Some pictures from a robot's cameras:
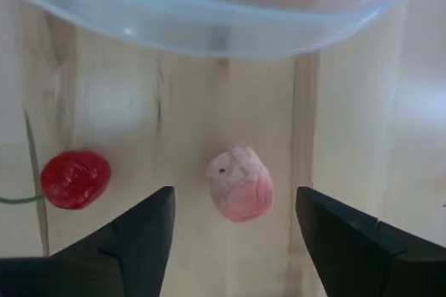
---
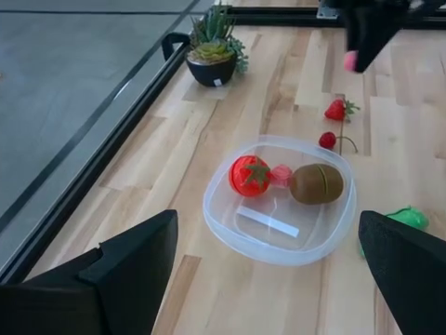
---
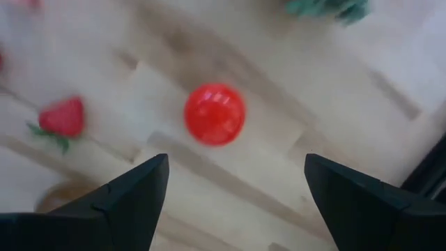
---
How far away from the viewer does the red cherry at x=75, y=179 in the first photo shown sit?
~4.2 inches.

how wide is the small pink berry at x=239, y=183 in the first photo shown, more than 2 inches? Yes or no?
No.

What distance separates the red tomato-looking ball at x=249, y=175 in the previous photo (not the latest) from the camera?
~15.0 inches.

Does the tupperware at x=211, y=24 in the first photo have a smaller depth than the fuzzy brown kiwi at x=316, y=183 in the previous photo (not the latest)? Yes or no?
Yes.

